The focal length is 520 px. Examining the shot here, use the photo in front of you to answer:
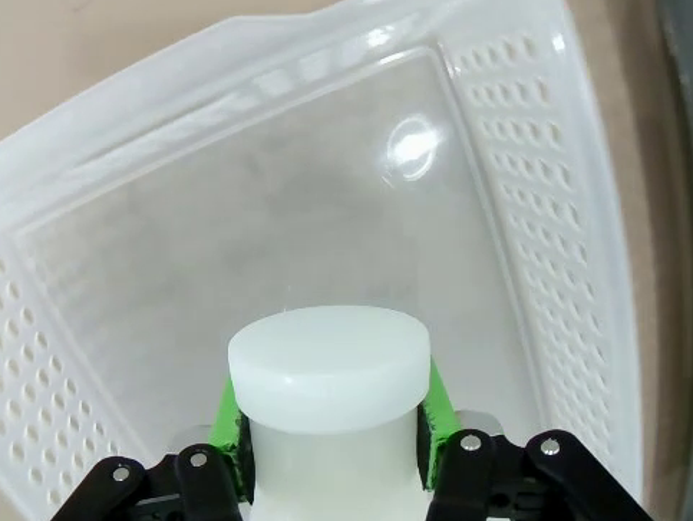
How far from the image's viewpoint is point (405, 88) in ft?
0.574

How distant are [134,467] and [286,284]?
0.350ft

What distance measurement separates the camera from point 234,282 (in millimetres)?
195

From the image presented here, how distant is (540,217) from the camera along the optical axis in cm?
15.8

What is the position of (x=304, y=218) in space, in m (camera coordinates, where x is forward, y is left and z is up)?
(0.189, 0.015, 0.015)

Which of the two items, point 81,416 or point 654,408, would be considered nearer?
point 81,416

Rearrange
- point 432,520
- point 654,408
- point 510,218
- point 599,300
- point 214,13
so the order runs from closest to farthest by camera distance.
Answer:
1. point 432,520
2. point 599,300
3. point 214,13
4. point 510,218
5. point 654,408

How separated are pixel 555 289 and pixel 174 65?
5.46 inches

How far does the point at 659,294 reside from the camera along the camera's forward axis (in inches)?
8.50

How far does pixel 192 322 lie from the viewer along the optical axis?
7.83 inches

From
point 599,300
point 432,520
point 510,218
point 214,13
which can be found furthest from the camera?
point 510,218

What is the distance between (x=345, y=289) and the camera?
19.9 centimetres

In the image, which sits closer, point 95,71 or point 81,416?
point 95,71

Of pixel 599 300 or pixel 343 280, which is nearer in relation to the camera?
pixel 599 300

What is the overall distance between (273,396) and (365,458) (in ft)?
0.084

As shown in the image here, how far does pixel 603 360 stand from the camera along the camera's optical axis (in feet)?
0.486

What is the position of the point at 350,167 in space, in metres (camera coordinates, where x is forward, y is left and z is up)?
(0.184, -0.002, 0.033)

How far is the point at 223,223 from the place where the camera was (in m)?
0.187

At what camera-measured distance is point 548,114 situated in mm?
123

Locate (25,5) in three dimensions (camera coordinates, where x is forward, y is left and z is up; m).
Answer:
(0.155, 0.122, 0.098)

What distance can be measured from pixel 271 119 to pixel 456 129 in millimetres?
66

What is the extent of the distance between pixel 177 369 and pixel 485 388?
13.3 cm

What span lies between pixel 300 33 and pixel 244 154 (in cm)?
8.4
